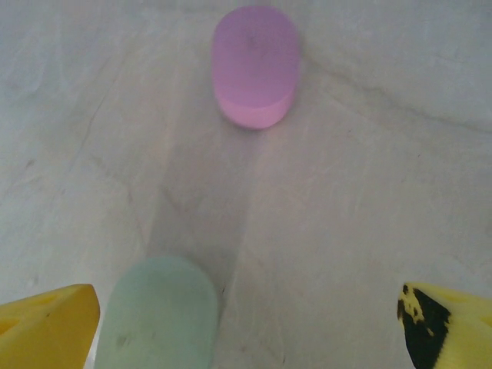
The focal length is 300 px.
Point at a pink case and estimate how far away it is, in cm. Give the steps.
Location: (255, 64)
Edge pixels: (211, 68), (298, 68)
Apparent size = 298 − 211 = 87 px
True size ≈ 3.9 cm
Distance from the camera = focal length × true size ÷ apparent size = 300 × 3.9 ÷ 87 = 13.4 cm
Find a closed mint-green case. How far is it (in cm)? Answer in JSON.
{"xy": [157, 315], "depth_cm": 13.0}
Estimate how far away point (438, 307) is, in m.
0.074
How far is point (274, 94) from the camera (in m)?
0.131
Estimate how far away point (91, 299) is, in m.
0.092
